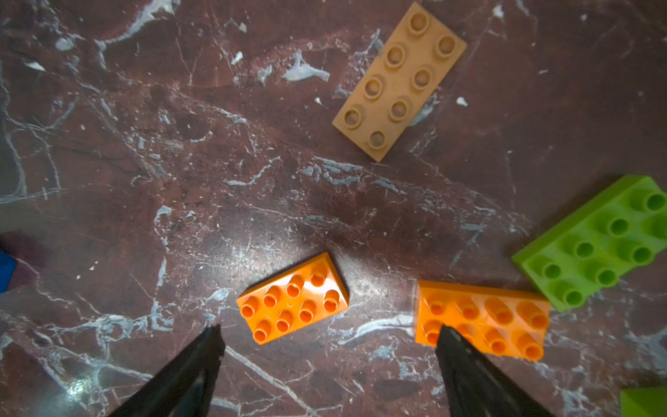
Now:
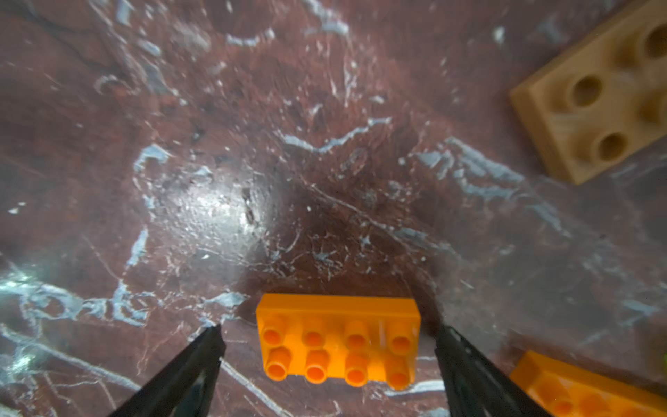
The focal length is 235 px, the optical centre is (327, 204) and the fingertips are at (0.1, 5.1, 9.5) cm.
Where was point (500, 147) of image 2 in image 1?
[343, 154]
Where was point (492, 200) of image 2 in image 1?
[351, 184]
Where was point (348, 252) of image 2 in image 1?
[281, 240]
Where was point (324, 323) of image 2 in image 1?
[275, 289]
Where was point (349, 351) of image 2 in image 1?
[298, 303]
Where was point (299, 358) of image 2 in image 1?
[271, 321]
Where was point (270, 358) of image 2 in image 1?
[254, 328]
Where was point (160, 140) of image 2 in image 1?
[166, 203]
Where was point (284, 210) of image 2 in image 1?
[238, 224]
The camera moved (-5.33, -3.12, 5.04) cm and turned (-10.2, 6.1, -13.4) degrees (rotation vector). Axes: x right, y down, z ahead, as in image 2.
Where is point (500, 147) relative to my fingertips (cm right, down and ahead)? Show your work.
Same point in image 1: (343, 154)
Lens distortion: small
With the camera's turn undone = (343, 154) rotated by (10.2, -6.1, 13.4) degrees = (335, 111)
Shift in x = 335 - 500 = -165 px
Pixels from centre = 335 - 327 = 8 px
Depth = (focal length * move right - pixels from centre * move ahead) / shift = (235 * (-5.33) - 8 * 5.04) / (-165) = (-1252.55 - 40.32) / (-165) = -1292.87 / (-165) = 7.8 cm
Right of the camera = (x - centre x) * depth / focal length = (500 - 327) * 7.8 / 235 = 5.7 cm
Down from the camera = (y - centre y) * depth / focal length = (147 - 204) * 7.8 / 235 = -1.9 cm
From the fingertips = (right, down, depth) - fingertips = (5.7, -1.9, 7.8) - (0.1, 5.1, 9.5) = (5.6, -7.0, -1.7) cm
Between the fingers? no
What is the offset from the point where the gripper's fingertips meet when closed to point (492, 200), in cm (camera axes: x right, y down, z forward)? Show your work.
Same point in image 1: (351, 184)
Lens distortion: small
With the camera's turn undone = (351, 184) rotated by (10.2, -6.1, 13.4) degrees = (335, 145)
Shift in x = 335 - 492 = -157 px
Pixels from centre = 335 - 327 = 8 px
Depth = (focal length * move right - pixels from centre * move ahead) / shift = (235 * (-5.33) - 8 * 5.04) / (-157) = (-1252.55 - 40.32) / (-157) = -1292.87 / (-157) = 8.2 cm
Right of the camera = (x - centre x) * depth / focal length = (492 - 327) * 8.2 / 235 = 5.8 cm
Down from the camera = (y - centre y) * depth / focal length = (200 - 204) * 8.2 / 235 = -0.1 cm
From the fingertips = (right, down, depth) - fingertips = (5.8, -0.1, 8.2) - (0.1, 5.1, 9.5) = (5.7, -5.2, -1.3) cm
Between the fingers? no
